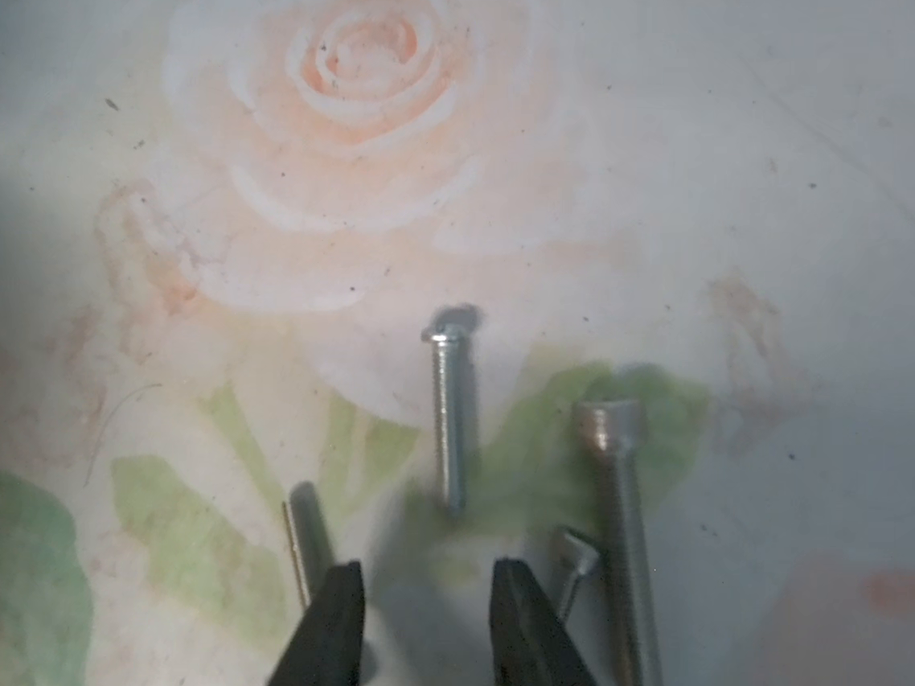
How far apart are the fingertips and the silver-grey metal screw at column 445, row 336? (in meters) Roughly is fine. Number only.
0.04
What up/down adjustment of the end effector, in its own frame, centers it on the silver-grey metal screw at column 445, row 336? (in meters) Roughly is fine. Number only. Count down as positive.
-0.03
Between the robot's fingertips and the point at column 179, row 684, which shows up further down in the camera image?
the point at column 179, row 684
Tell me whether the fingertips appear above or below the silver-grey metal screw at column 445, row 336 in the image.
below
